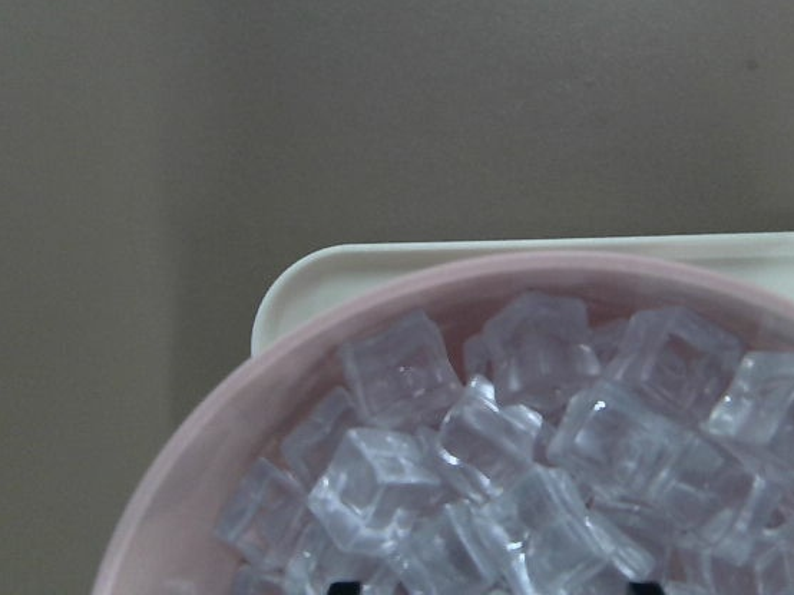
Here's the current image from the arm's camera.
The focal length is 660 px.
**Question:** I need the width of the ice near x=400, y=376.
a) 2.0 inches b) 1.0 inches
**Answer:** b

**Question:** Looking at this photo, what's the depth of the ice near x=400, y=376?
a) 13.7 inches b) 6.7 inches
**Answer:** b

